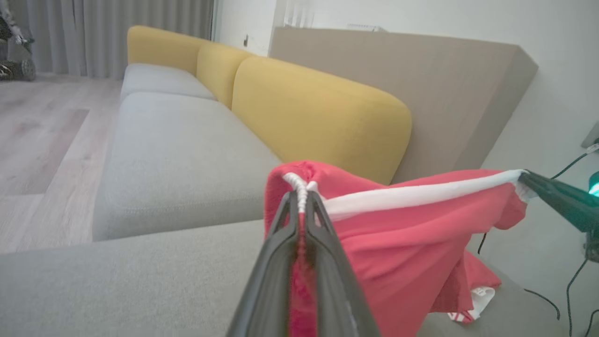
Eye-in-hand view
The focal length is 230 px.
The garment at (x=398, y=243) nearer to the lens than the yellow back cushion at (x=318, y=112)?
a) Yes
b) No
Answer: a)
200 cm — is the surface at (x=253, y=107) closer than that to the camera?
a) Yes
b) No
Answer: a)
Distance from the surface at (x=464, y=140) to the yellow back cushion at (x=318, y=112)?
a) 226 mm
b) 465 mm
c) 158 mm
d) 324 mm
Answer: b)
